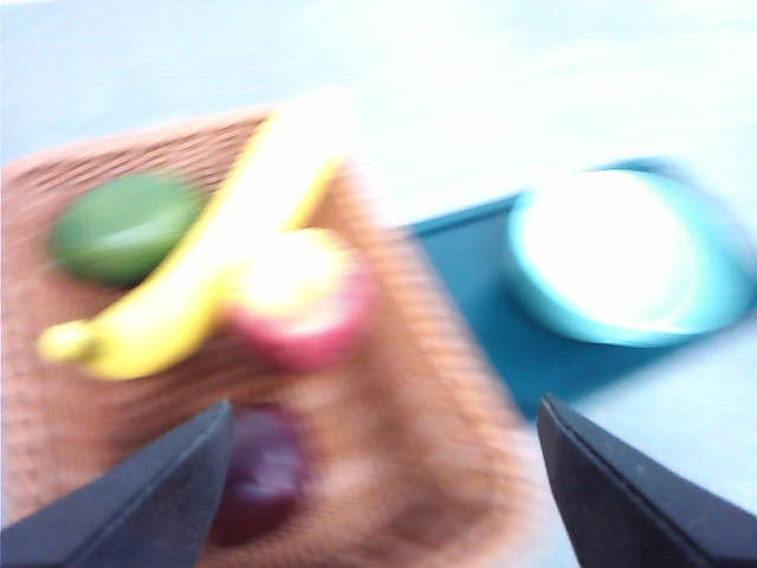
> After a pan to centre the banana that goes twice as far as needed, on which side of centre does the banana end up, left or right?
Right
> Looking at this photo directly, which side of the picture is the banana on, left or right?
Left
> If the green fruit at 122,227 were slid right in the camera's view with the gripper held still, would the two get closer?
Yes
